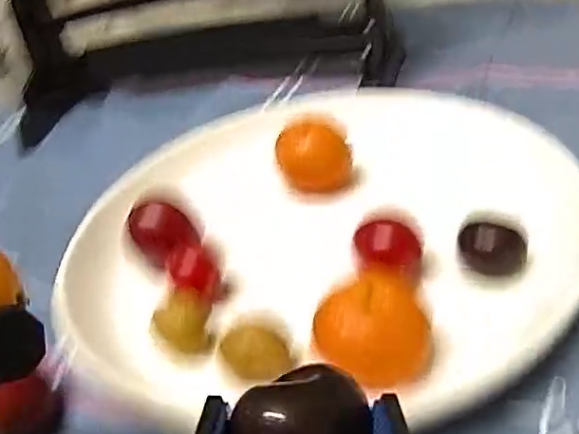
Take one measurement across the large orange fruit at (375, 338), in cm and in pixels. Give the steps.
Physical size: about 4.1 cm
Endpoints: (345, 283), (400, 384)
Size in pixels = sqrt((400 - 345)^2 + (384 - 283)^2) = 115 px
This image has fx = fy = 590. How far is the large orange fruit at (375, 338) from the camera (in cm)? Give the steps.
Depth = focal length * physical size / size in pixels = 590 * 4.1 / 115 = 21.0 cm
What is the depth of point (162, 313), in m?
0.24
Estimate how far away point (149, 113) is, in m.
0.49
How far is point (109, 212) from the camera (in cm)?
31.4
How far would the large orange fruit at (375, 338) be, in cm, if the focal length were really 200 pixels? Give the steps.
Depth = focal length * physical size / size in pixels = 200 * 4.1 / 115 = 7.1 cm
